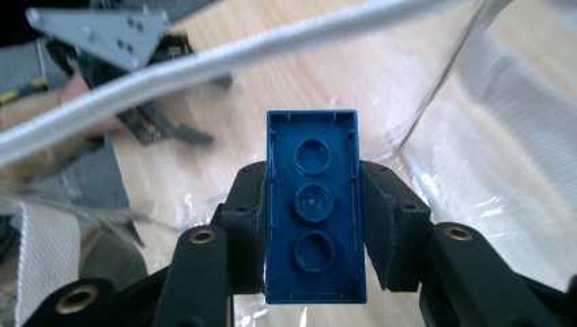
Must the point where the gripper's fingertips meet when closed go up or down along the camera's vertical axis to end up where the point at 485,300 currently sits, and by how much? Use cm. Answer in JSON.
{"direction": "down", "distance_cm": 1.6}

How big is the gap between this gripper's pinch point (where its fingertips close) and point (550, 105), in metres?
0.105

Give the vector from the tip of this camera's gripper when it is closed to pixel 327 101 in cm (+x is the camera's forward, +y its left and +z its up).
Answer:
(21.1, -3.4, 7.4)

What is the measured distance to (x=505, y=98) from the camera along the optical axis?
0.131m

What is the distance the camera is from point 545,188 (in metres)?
0.261

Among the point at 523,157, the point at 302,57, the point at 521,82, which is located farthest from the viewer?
the point at 302,57

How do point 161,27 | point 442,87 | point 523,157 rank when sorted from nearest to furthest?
point 161,27
point 523,157
point 442,87

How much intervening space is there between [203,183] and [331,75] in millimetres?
184

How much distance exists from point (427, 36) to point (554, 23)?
0.125 meters

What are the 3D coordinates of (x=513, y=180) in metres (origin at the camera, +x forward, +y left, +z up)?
(0.267, -0.206, -0.015)

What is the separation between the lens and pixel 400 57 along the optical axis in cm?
32.6

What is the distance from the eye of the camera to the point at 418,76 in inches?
12.41

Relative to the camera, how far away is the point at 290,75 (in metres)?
0.341

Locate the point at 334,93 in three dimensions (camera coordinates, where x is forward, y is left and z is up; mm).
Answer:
(325, -51, 77)

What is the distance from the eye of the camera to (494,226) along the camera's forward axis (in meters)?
0.258

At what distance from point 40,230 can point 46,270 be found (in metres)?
0.019

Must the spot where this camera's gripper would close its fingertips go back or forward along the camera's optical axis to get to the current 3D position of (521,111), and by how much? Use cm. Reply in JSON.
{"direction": "forward", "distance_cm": 1.8}

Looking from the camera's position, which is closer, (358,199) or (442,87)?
(358,199)

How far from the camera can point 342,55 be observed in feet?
1.112

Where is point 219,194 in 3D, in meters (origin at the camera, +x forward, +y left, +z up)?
(0.308, 0.071, -0.032)

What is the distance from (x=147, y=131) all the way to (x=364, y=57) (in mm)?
243

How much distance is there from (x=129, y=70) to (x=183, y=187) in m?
0.133

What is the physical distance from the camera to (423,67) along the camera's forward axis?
31.8 cm

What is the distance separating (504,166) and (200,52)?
0.358 meters

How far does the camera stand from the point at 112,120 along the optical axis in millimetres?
309

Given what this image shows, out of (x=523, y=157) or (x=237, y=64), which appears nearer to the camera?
(x=237, y=64)

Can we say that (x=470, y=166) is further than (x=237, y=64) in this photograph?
Yes
